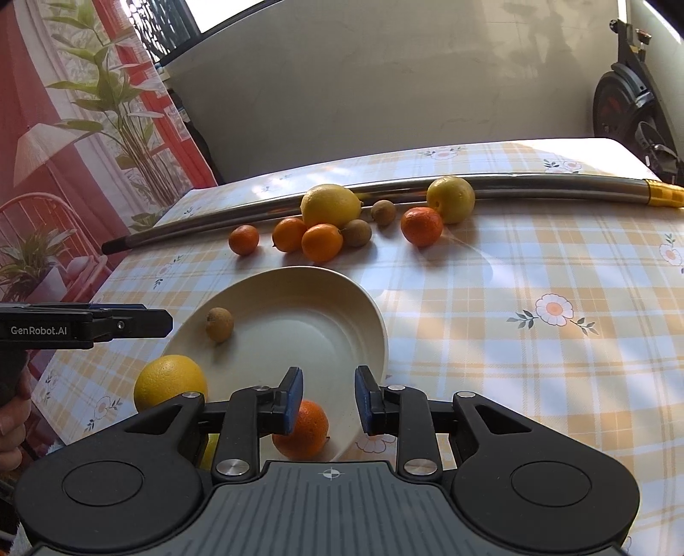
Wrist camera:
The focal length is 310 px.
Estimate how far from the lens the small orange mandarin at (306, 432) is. 13 centimeters
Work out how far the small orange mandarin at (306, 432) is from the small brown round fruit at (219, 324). 17 centimeters
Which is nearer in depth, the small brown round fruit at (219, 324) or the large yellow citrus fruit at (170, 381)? the large yellow citrus fruit
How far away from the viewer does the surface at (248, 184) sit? 57 centimeters
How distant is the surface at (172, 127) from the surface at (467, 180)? 103 centimeters
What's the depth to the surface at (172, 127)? 90 centimeters
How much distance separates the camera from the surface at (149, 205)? 90 centimeters
